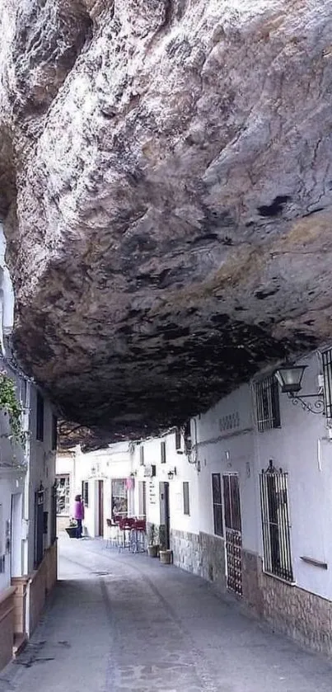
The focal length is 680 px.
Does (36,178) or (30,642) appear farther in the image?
(30,642)

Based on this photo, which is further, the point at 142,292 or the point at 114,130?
the point at 142,292

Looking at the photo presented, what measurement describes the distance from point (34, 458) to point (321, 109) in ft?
25.0

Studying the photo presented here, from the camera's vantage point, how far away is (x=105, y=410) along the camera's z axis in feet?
41.1

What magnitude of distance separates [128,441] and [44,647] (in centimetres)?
1403

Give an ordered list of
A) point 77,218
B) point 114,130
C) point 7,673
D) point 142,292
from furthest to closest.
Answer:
point 7,673
point 142,292
point 77,218
point 114,130

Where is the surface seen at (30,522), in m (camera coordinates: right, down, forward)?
(-1.84, 2.39, 9.26)

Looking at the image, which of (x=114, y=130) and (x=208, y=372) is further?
(x=208, y=372)

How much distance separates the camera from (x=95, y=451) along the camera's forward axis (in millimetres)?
25969

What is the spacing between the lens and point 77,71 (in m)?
4.25

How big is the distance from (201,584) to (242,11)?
11.9 metres

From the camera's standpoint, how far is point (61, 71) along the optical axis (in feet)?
15.3

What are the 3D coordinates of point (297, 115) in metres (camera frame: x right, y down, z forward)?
(0.65, -1.14, 3.39)

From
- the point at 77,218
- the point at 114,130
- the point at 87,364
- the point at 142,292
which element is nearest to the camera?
the point at 114,130

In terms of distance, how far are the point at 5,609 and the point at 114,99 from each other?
5.58 m

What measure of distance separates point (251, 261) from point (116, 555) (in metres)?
16.4

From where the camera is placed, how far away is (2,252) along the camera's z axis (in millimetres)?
7449

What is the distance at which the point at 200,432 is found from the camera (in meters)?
14.0

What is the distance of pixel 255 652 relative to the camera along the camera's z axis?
24.9ft

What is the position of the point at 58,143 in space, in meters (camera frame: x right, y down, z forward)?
(-0.70, -1.32, 4.46)

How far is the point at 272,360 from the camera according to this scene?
26.7 ft

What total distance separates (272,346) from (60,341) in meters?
2.30

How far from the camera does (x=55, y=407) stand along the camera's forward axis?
12.7 meters
